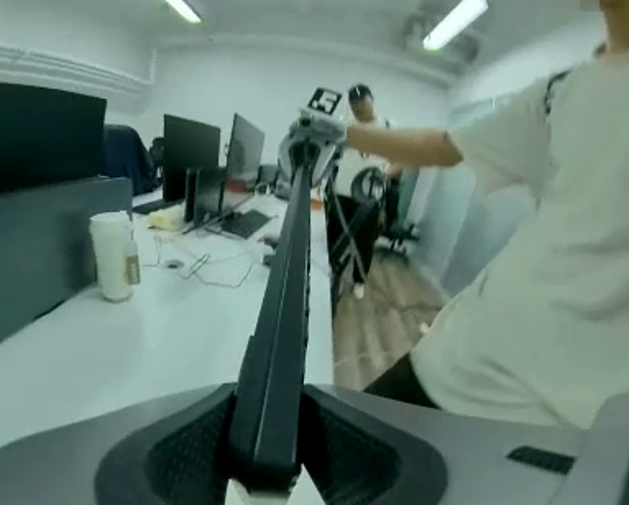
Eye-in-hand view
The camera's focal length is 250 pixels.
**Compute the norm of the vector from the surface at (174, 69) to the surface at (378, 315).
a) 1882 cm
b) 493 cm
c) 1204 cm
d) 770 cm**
b

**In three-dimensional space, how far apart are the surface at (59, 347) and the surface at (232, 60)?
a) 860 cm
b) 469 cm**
b

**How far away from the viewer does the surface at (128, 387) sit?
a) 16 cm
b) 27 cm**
b

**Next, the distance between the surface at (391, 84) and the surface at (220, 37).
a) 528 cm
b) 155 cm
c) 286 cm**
c

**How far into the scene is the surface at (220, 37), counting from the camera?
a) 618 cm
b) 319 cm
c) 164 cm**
b

